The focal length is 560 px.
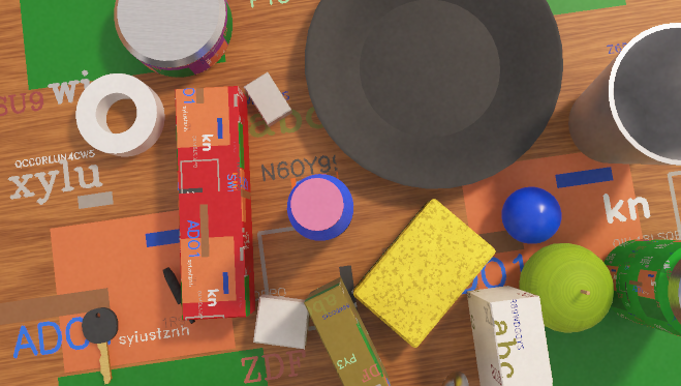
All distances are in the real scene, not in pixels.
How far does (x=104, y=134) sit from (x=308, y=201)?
20.3 centimetres

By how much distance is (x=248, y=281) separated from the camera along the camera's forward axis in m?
0.416

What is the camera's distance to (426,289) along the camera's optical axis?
0.413 metres

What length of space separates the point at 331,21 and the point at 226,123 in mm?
115

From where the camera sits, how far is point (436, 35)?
450 millimetres

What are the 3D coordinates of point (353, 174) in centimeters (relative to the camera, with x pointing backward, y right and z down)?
(-44.7, 1.1, -1.5)

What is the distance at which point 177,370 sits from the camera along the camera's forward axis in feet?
1.436

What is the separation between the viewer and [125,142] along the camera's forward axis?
43.2 centimetres

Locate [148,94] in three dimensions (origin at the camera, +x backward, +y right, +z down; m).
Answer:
(-0.434, -0.148, -0.076)

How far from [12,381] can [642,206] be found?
0.511 metres

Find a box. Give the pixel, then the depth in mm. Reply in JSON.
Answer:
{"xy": [214, 203], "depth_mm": 408}

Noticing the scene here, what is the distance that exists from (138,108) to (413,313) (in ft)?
0.853

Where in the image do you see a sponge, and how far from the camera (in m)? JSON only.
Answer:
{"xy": [423, 272], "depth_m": 0.414}

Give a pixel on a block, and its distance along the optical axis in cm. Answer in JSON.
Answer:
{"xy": [281, 322], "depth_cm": 42.0}

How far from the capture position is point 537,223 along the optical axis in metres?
0.401

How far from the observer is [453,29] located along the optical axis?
1.476 feet

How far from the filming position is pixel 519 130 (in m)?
0.429
